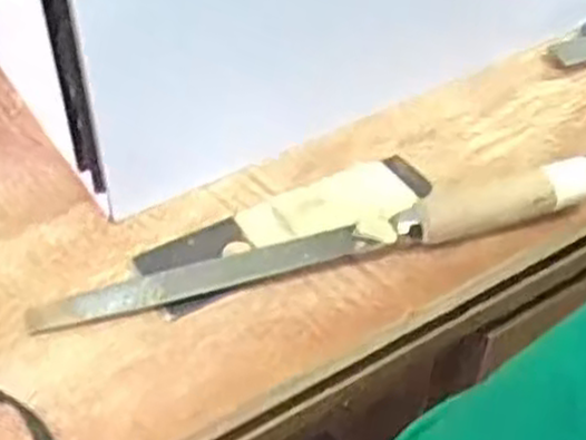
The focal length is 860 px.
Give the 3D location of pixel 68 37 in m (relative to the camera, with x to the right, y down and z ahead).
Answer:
(-0.108, -0.088, 0.410)

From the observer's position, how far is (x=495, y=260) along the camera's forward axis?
0.494 m

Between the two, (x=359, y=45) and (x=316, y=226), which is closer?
(x=316, y=226)

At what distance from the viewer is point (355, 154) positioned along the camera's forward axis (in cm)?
54.5

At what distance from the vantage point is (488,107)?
58.0 cm

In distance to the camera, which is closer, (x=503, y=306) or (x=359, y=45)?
(x=503, y=306)

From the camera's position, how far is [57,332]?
440 mm

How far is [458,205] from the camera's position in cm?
48.2

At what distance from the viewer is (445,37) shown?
2.977 feet

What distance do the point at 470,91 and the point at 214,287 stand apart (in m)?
0.241

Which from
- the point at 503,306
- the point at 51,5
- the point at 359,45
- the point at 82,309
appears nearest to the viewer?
the point at 51,5

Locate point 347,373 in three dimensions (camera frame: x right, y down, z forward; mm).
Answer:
(28, 81, 453)

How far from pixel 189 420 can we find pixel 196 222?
5.11 inches

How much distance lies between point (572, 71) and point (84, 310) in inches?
14.88

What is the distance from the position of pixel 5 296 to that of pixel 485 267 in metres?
0.266

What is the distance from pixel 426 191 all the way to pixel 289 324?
12.6cm

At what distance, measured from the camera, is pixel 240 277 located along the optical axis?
1.510 ft

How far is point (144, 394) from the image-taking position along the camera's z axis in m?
0.419

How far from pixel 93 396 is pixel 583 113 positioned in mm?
369

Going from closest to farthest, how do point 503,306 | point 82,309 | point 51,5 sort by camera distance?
point 51,5, point 82,309, point 503,306

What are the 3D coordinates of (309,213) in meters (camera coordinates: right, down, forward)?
(0.009, -0.004, 0.498)

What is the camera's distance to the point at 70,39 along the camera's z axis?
41.2cm
